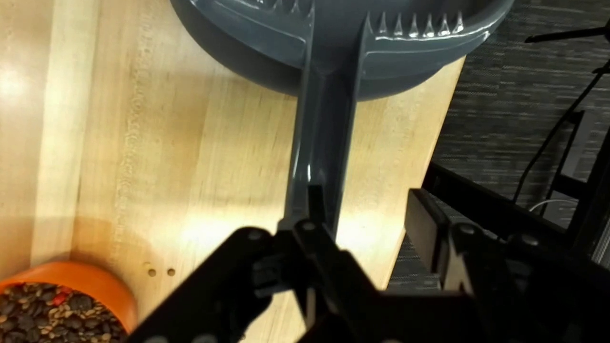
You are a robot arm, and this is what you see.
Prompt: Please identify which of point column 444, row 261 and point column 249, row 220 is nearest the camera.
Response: Point column 444, row 261 is in front.

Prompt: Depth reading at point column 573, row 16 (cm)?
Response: 137.8 cm, roughly.

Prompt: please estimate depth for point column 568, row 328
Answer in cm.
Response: About 10.9 cm from the camera.

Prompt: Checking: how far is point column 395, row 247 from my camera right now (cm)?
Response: I'd estimate 31.9 cm.

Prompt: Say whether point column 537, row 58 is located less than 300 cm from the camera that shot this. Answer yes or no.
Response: Yes.

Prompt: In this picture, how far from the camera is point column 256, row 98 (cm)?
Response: Roughly 26.9 cm.

